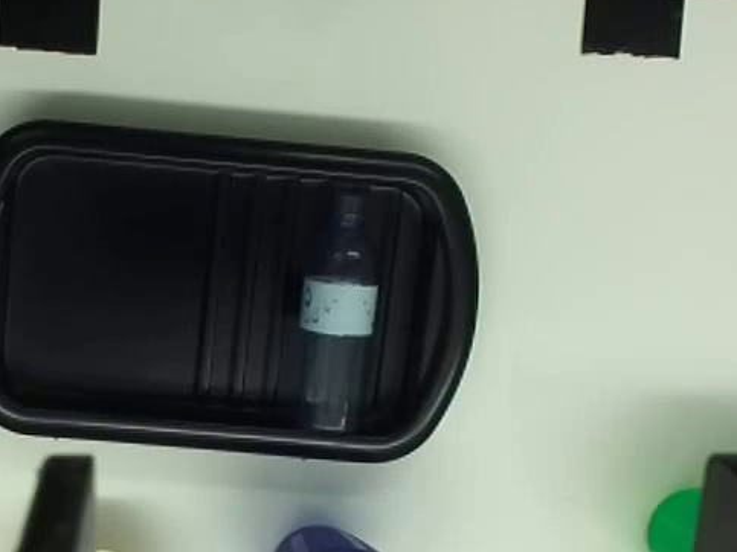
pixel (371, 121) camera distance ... 22.5 in
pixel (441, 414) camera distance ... 22.6 in
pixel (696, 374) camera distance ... 24.4 in
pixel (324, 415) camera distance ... 22.3 in
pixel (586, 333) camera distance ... 23.8 in
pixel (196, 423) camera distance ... 21.5 in
